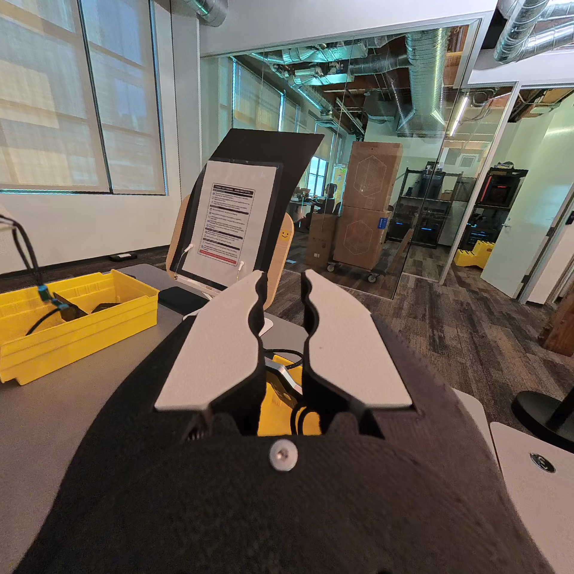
Prompt: Which object, point (388, 185) or point (502, 406), has more distance to the camera?
[A] point (388, 185)
[B] point (502, 406)
Response: A

Prompt: Which object, point (485, 181) or point (109, 230), has more distance to the camera?
[A] point (109, 230)
[B] point (485, 181)
Response: B

Prompt: Which object, point (149, 174) or point (253, 33), has more distance to the camera?
[A] point (253, 33)
[B] point (149, 174)
Response: B

